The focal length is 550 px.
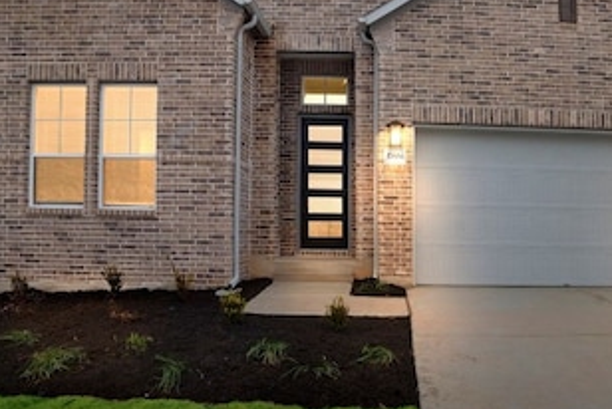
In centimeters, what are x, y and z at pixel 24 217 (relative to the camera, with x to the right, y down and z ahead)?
(-394, 17, 887)

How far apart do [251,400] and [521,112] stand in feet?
20.9

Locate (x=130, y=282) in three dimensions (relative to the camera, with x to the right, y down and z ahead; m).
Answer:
(-2.43, 1.12, 8.57)

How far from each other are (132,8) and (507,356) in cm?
716

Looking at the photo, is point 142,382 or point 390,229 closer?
point 142,382

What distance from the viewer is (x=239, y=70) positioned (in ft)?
28.4

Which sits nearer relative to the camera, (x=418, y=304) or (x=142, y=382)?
(x=142, y=382)

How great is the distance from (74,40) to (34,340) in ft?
15.6

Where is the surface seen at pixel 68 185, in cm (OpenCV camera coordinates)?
(-337, -29, 888)

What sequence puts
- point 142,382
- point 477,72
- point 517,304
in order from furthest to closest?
point 477,72
point 517,304
point 142,382

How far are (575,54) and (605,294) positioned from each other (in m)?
3.87

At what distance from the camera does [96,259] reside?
8.67m

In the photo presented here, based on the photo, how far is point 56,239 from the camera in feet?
28.8

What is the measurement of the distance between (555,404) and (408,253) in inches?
194

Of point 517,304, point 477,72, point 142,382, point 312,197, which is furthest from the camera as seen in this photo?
point 312,197

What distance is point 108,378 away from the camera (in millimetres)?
4749

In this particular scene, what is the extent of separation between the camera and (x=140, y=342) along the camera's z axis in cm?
544

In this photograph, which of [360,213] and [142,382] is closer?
[142,382]

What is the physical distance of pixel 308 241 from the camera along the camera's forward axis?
33.5ft

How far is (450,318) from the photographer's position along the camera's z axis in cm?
649

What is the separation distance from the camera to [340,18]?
32.6 ft

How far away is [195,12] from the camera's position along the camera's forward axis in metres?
8.50

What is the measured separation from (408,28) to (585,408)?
6564 millimetres
